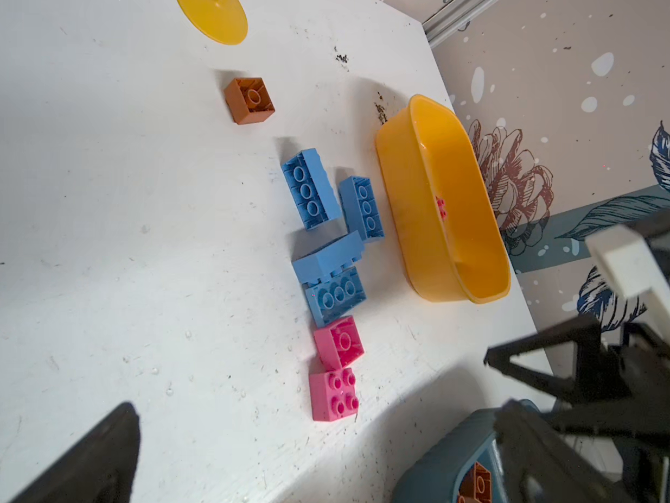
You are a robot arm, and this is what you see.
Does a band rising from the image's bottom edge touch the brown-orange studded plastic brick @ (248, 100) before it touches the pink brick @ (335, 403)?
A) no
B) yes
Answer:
A
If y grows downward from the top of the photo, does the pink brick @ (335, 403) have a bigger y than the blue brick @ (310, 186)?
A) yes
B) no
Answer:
A
